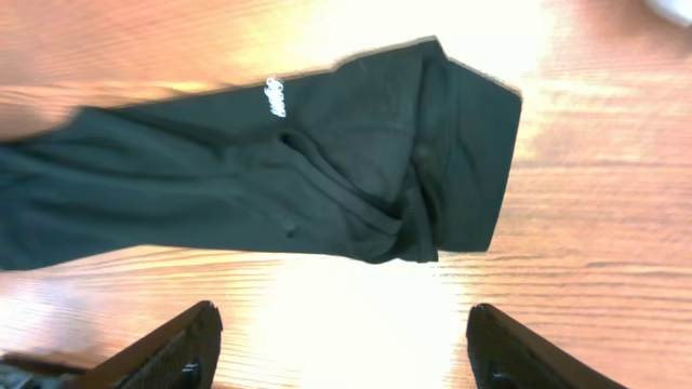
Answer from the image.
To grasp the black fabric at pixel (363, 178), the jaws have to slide right.
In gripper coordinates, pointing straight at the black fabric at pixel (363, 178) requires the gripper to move down.
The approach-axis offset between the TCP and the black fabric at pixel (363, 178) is 24.2 cm.
